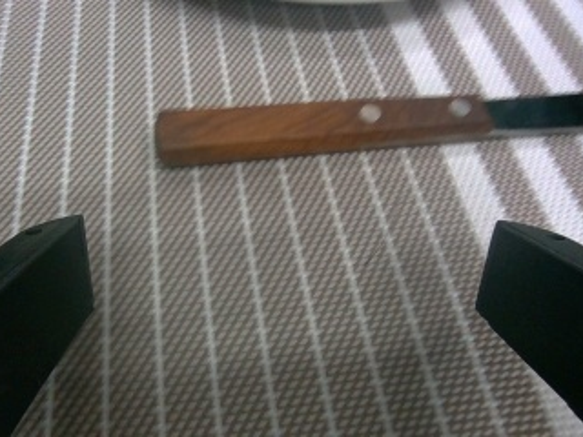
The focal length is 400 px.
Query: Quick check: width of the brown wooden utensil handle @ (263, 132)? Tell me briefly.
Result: The brown wooden utensil handle @ (263, 132) has a width of 0.6 inches.
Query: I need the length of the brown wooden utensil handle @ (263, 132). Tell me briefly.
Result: Along its longest axis, the brown wooden utensil handle @ (263, 132) measures 3.8 inches.
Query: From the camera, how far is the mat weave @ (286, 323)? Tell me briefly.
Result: From where the picture was taken, the mat weave @ (286, 323) is about 3.9 inches away.
